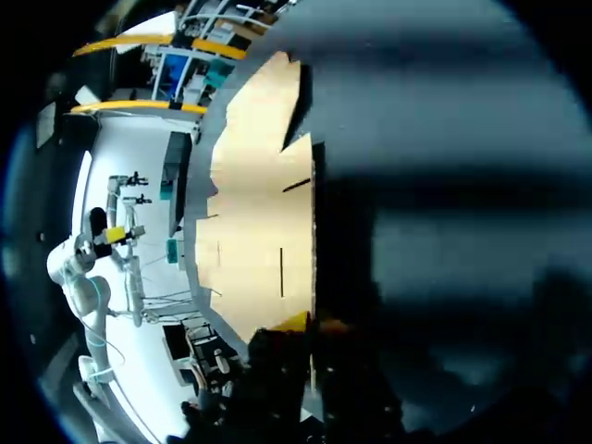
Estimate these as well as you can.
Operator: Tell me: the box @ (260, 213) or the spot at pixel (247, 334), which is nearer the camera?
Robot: the box @ (260, 213)
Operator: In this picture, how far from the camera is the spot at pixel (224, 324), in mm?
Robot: 323 mm
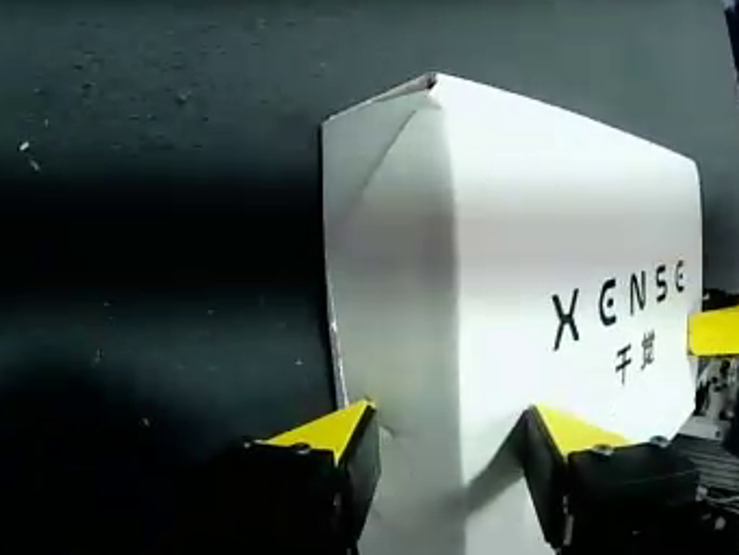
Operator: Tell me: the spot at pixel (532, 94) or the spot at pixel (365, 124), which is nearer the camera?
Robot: the spot at pixel (365, 124)
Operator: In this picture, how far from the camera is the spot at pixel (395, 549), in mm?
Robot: 116 mm
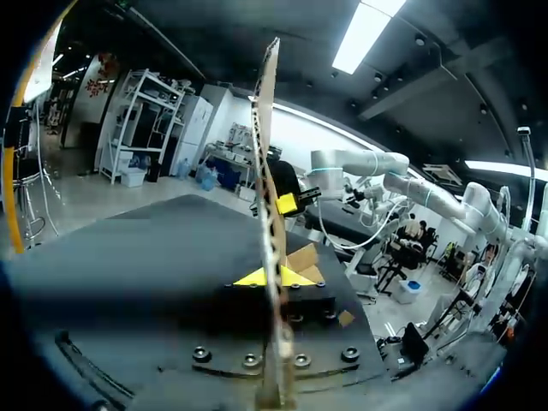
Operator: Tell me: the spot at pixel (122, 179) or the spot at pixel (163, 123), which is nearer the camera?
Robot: the spot at pixel (122, 179)
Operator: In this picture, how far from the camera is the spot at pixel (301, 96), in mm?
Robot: 4200 mm
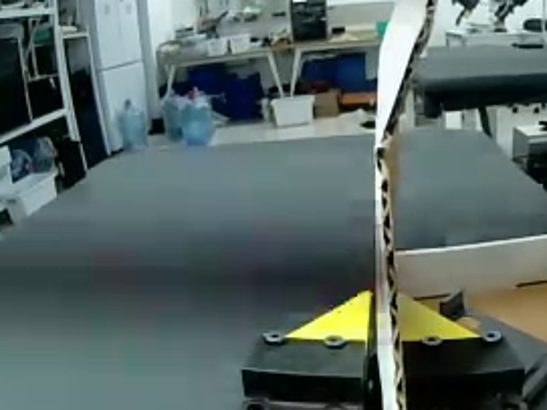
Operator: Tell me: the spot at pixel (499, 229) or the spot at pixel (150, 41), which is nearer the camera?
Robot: the spot at pixel (499, 229)
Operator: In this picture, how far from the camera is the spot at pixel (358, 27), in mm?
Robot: 4485 mm
